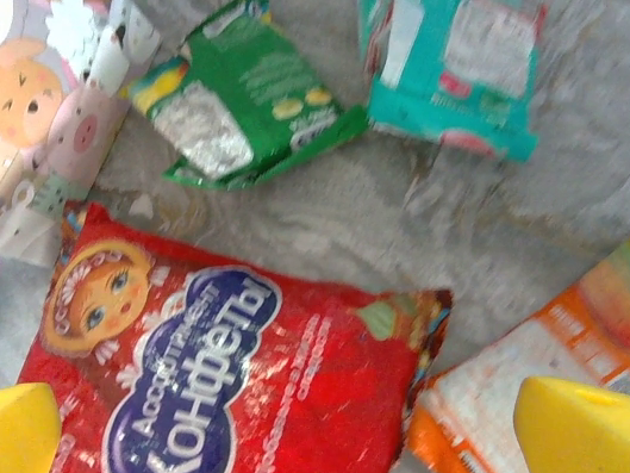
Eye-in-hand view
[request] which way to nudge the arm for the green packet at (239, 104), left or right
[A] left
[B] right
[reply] A
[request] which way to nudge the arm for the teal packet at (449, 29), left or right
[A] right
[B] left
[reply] A
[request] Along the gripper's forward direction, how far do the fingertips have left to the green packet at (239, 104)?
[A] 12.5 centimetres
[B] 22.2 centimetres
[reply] B
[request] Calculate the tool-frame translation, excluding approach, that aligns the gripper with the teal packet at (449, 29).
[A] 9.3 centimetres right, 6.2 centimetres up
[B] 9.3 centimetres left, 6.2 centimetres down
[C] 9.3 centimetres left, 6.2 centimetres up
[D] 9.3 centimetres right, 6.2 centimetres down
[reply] A
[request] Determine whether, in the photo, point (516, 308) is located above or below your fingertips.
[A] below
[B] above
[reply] B
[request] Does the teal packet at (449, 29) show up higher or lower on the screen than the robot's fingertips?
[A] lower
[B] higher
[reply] B
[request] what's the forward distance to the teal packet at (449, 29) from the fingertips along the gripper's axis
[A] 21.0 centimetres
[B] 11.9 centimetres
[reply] A
